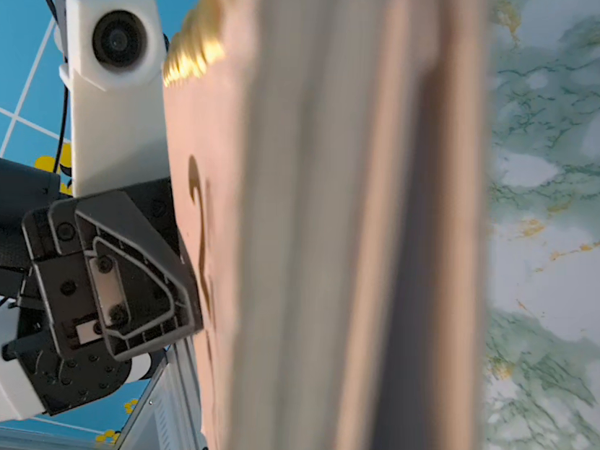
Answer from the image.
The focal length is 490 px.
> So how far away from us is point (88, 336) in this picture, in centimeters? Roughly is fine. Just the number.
20
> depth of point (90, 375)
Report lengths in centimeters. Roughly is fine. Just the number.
29
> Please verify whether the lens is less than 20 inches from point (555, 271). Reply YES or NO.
YES
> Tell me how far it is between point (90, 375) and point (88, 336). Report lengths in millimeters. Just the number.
98
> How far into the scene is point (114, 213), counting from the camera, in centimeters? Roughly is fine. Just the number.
19
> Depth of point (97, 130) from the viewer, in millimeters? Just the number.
211
